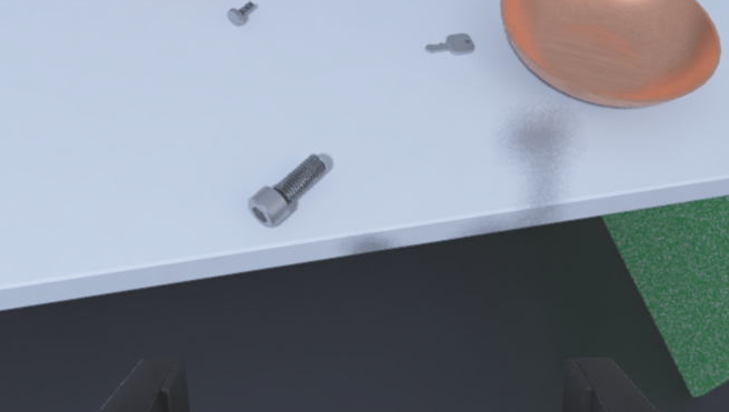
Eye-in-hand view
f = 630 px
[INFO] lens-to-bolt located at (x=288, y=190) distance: 0.41 metres
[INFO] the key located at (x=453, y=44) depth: 0.52 metres
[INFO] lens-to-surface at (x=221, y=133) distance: 0.46 metres
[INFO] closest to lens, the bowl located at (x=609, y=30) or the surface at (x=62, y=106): the surface at (x=62, y=106)
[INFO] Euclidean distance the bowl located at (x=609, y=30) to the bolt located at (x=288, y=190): 0.33 metres
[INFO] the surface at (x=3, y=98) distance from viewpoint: 0.46 metres
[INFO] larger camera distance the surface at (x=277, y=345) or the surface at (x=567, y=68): the surface at (x=277, y=345)
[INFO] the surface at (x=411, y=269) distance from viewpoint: 1.29 metres
